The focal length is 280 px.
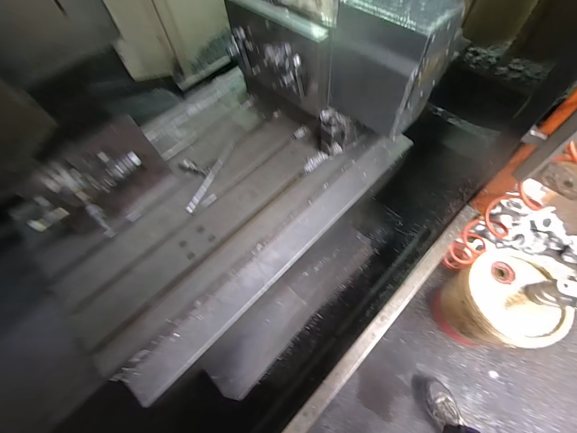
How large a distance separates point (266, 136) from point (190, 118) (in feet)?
0.736

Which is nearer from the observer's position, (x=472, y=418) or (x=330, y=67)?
(x=330, y=67)

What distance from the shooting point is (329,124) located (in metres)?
0.746

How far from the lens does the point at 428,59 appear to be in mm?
519

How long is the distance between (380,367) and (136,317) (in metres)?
1.002

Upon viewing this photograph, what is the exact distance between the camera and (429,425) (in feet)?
3.547

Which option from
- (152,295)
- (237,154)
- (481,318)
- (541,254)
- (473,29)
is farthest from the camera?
(541,254)

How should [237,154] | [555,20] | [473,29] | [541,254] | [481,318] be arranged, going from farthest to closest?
[541,254] > [473,29] > [555,20] > [481,318] > [237,154]

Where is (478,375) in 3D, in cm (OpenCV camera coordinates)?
(77.0, 64.3, 115.0)

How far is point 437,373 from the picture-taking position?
1.163 m

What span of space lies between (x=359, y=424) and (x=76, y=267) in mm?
1129

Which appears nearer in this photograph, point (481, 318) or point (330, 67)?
point (330, 67)

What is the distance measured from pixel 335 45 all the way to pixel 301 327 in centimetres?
76.3

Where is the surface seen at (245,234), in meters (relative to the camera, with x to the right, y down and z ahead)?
(-0.107, 0.044, 0.700)

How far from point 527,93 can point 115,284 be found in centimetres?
171.5

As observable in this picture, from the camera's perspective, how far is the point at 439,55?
0.549m

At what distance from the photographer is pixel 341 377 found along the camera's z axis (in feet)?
2.447

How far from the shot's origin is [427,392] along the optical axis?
1087mm

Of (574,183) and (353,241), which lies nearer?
(574,183)

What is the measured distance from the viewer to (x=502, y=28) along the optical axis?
3.797ft

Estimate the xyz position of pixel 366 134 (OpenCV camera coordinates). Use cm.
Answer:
(22.5, -23.6, 81.6)

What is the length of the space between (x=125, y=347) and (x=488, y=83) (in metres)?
1.699

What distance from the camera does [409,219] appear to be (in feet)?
3.857
